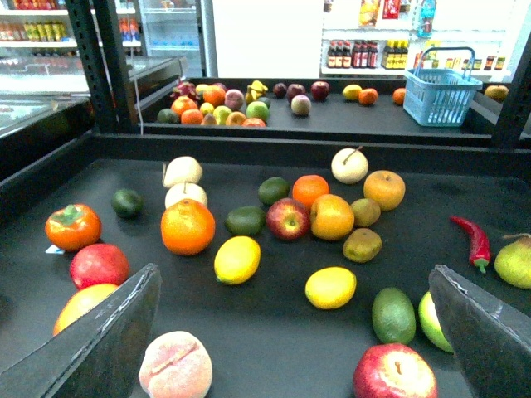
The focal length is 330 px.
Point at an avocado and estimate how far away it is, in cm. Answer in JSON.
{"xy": [246, 219], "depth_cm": 68.4}
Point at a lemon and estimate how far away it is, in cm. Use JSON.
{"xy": [238, 259], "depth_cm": 56.9}
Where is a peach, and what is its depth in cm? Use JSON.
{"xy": [174, 364], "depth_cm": 36.2}
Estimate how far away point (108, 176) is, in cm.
92.4
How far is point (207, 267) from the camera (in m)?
0.621
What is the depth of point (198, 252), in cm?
65.0
